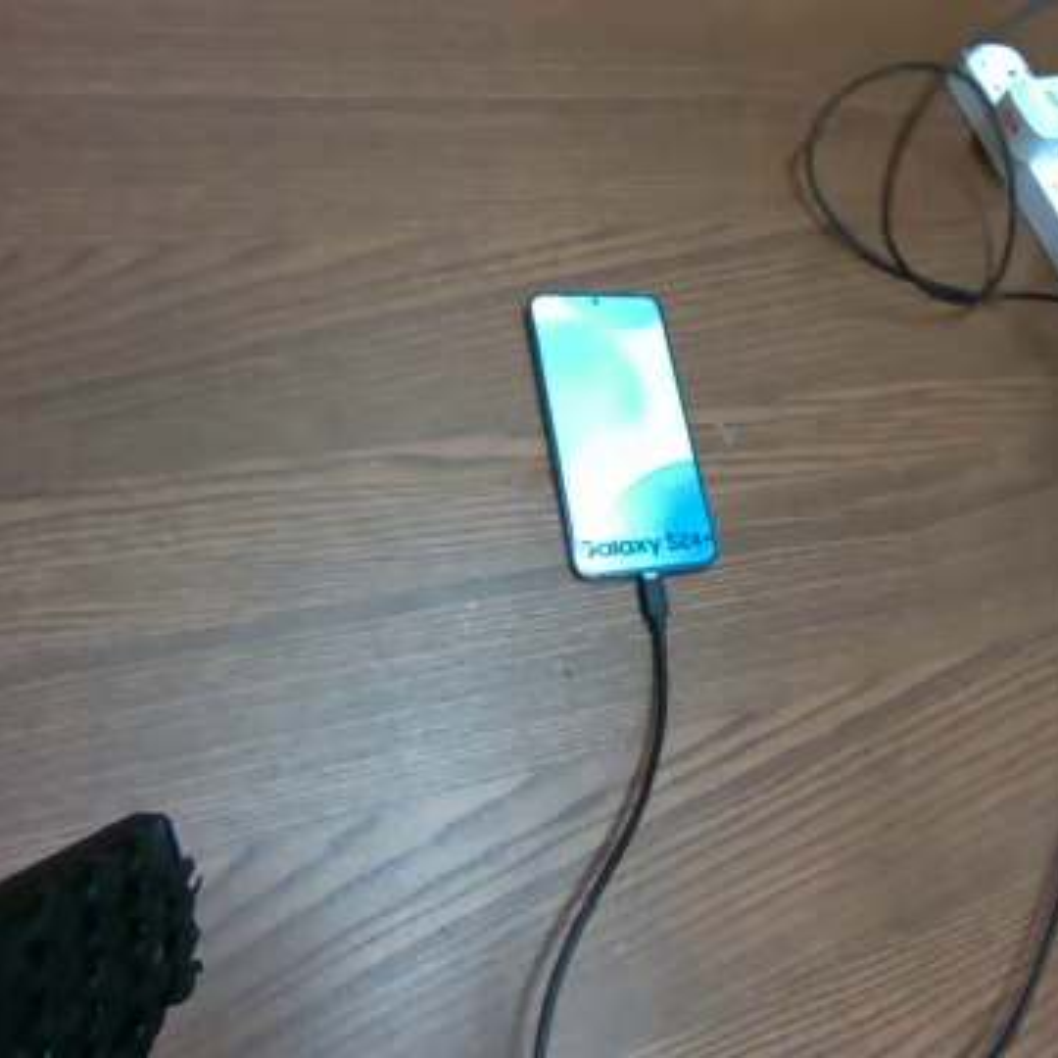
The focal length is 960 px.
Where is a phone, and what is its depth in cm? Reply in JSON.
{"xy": [636, 512], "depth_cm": 47.6}
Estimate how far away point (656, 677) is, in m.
0.46
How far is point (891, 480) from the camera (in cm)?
54.6
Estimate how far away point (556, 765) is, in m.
0.42
